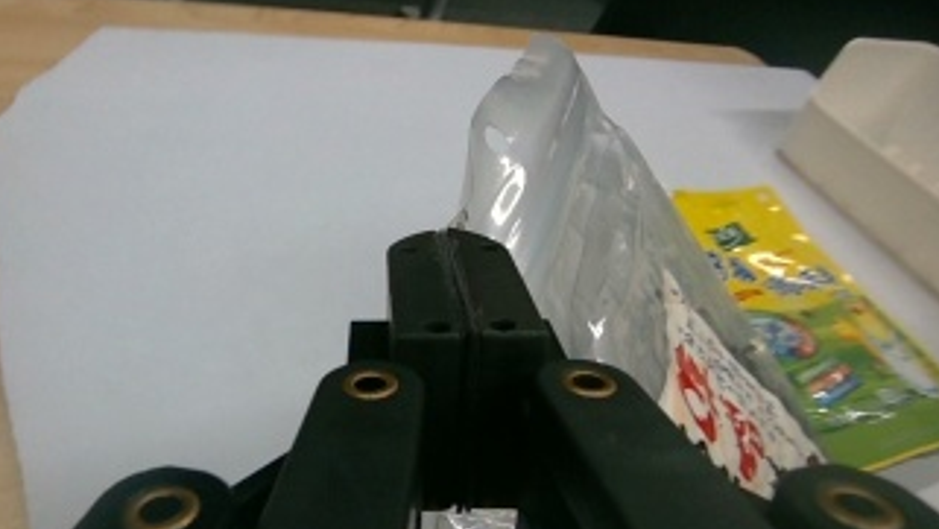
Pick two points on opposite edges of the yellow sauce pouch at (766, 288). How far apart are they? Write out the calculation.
True span ≈ 19.5 cm
Edges: (674, 193), (925, 451)
Span in pixels = √((925 − 674)² + (451 − 193)²) = 360 px
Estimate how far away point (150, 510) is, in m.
0.060
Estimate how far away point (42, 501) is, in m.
0.192
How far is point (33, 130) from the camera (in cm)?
29.3
